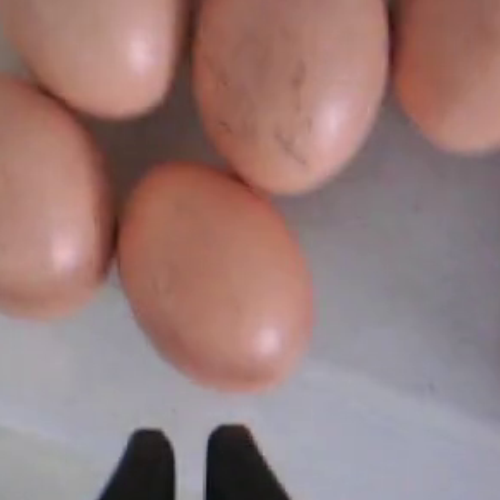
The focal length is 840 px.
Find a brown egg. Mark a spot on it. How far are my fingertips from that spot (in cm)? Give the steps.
Where the fingertips would meet: pixel (196, 489), depth ≈ 12.0 cm
Brown egg: pixel (292, 40), depth ≈ 16.9 cm
Forward = object depth - fingertip depth = 16.9 - 12.0 = 4.9 cm
Right of the fingertips ≈ 1.9 cm
Down from the fingertips ≈ -7.6 cm
Distance = √(forward² + right² + down²) = √(4.9² + 1.9² + (-7.6)²) = 9.2 cm
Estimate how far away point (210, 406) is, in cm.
23.9
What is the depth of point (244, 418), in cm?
24.0
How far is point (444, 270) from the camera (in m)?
0.227
